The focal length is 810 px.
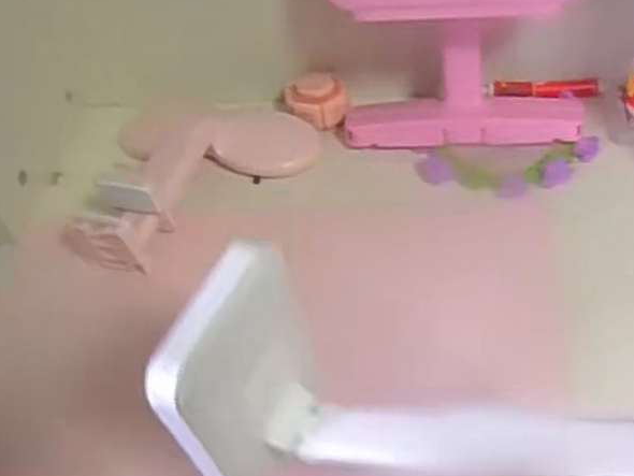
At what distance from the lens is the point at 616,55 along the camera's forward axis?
77.6cm

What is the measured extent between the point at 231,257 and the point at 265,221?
0.377 m

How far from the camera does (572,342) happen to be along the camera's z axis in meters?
0.653

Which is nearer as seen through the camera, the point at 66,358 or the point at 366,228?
the point at 66,358

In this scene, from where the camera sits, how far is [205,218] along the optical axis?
75.3 cm

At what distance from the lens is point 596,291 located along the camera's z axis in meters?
0.668

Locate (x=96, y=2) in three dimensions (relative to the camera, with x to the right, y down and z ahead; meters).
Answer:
(-0.219, -0.242, 0.901)

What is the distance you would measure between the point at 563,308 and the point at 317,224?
0.237 metres

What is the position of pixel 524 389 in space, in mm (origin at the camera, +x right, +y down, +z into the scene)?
(171, 124, 642)

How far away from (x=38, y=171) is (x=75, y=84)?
0.132m

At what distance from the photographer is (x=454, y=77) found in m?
0.759

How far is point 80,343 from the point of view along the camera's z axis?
651 millimetres

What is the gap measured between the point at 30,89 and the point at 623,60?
0.579m

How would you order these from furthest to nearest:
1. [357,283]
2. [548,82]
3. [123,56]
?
1. [123,56]
2. [548,82]
3. [357,283]

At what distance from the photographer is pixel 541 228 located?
27.36 inches

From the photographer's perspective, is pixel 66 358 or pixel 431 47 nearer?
pixel 66 358

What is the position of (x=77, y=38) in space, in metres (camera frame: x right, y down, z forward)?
(-0.239, -0.207, 0.908)

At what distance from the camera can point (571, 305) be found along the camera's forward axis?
2.180 ft

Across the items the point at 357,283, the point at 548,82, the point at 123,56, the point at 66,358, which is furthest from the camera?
the point at 123,56

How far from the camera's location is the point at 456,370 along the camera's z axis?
0.653m

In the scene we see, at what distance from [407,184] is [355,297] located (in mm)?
128

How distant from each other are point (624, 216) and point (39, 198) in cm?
53.4
